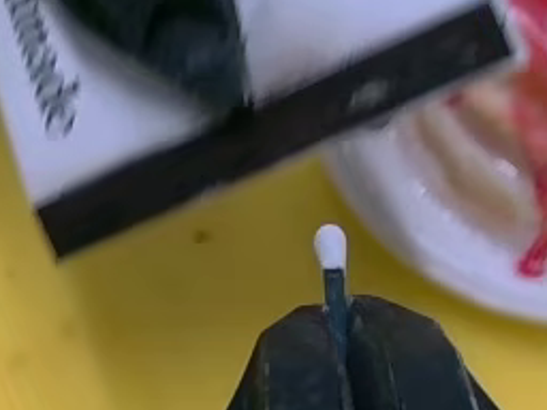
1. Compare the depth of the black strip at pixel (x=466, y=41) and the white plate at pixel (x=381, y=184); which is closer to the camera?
The black strip
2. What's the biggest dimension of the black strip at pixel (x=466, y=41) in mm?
~81 mm
